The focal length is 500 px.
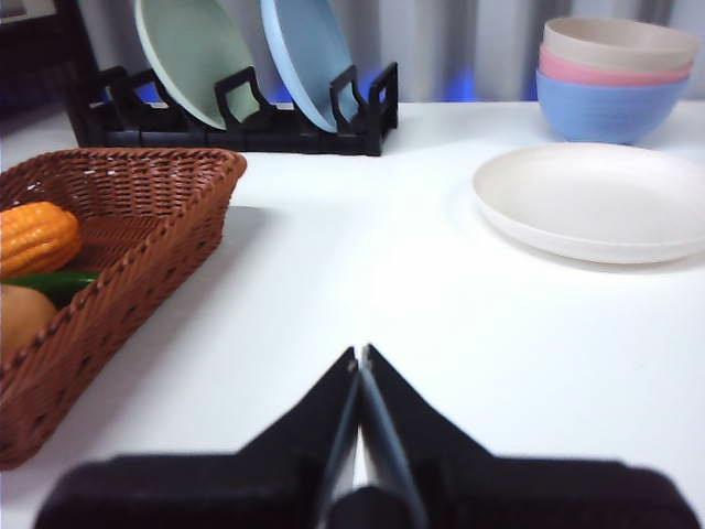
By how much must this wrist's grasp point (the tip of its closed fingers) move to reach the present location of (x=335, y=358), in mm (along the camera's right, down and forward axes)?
(-16, 27, 170)

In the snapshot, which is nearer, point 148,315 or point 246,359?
point 246,359

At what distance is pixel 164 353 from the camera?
0.307 m

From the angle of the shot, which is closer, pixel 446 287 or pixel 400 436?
pixel 400 436

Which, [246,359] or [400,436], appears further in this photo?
[246,359]

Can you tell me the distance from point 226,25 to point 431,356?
577 millimetres

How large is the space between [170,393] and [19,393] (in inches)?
3.27

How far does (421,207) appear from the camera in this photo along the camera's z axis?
45.7cm

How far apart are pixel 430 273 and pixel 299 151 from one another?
0.300 m

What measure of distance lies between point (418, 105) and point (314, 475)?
0.729 metres

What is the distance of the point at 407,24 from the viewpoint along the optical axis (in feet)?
2.366

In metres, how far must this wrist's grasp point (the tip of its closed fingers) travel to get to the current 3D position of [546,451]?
0.151

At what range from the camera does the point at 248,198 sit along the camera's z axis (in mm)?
494

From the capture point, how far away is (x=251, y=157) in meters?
0.598

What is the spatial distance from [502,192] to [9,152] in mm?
635

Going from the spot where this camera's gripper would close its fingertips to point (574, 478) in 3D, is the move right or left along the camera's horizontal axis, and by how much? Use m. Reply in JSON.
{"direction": "right", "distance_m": 0.023}

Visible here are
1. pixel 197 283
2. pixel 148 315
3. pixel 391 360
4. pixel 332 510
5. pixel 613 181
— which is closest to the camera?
pixel 332 510

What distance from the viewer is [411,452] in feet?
0.260

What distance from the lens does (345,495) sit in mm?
88

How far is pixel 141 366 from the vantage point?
0.974ft

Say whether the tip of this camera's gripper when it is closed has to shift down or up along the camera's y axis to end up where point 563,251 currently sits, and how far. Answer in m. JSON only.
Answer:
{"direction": "up", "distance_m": 0.038}

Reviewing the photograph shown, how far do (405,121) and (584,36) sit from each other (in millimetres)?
232

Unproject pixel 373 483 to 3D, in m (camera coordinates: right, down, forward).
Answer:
(0.003, 0.048, 0.109)

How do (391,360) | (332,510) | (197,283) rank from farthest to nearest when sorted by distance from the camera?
(197,283) → (391,360) → (332,510)

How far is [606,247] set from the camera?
33.1 centimetres

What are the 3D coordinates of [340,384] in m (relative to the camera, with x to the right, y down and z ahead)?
(-0.004, 0.025, 0.104)

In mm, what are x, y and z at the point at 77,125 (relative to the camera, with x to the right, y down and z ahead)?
(-362, -176, 637)
